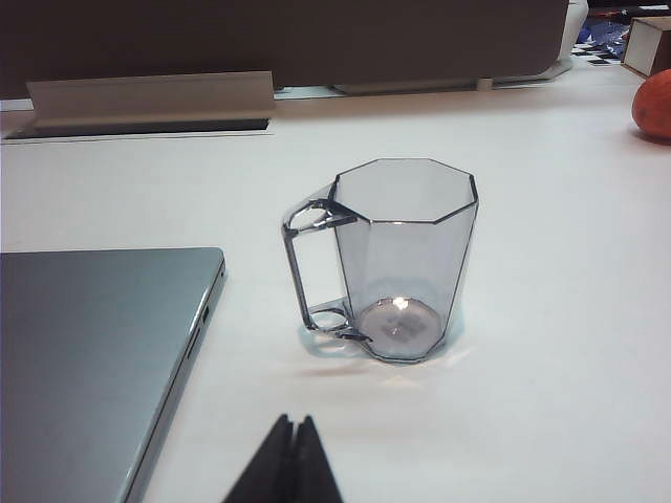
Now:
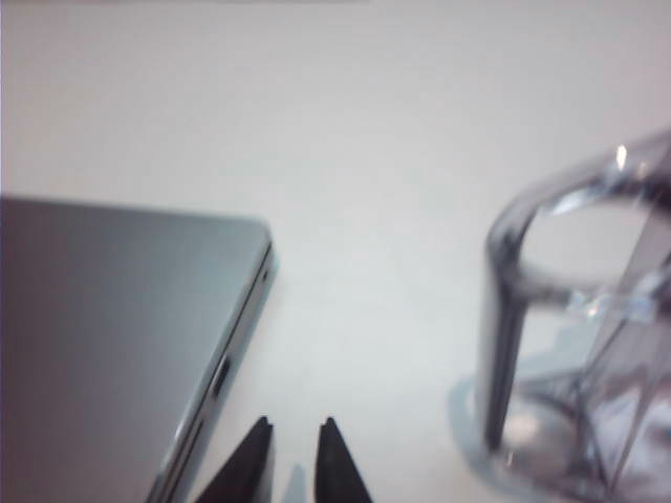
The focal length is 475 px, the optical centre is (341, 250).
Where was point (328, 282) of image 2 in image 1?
[255, 278]
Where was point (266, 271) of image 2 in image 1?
[222, 273]
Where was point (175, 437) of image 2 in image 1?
[189, 329]
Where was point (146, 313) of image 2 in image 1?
[164, 291]
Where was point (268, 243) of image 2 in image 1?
[223, 259]
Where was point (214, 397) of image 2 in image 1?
[203, 322]
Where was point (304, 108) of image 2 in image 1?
[234, 200]
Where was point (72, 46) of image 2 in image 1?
[67, 174]
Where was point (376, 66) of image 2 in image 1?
[277, 175]
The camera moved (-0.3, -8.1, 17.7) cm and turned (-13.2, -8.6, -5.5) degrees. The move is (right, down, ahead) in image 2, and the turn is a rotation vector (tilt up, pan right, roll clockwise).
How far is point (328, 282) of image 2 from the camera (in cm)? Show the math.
In image 1: (255, 278)
Lens distortion: small
Corrected for the turn = (255, 278) rotated by (13.2, 8.6, 5.5) degrees = (330, 163)
Parallax in y = 163 - 282 = -119 px
Pixels from centre = 163 - 250 = -87 px
Depth = (focal length * move down - pixels from centre * move ahead) / parallax = (475 * (-8.1) - (-87) * 17.7) / (-119) = (-3847.5 - (-1539.9)) / (-119) = -2307.6 / (-119) = 19.4 cm
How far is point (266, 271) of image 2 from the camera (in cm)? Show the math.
In image 1: (222, 273)
Lens distortion: small
Corrected for the turn = (222, 273) rotated by (13.2, 8.6, 5.5) degrees = (298, 155)
Parallax in y = 155 - 271 = -116 px
Pixels from centre = 155 - 250 = -95 px
Depth = (focal length * move down - pixels from centre * move ahead) / parallax = (475 * (-8.1) - (-95) * 17.7) / (-116) = (-3847.5 - (-1681.5)) / (-116) = -2166 / (-116) = 18.7 cm
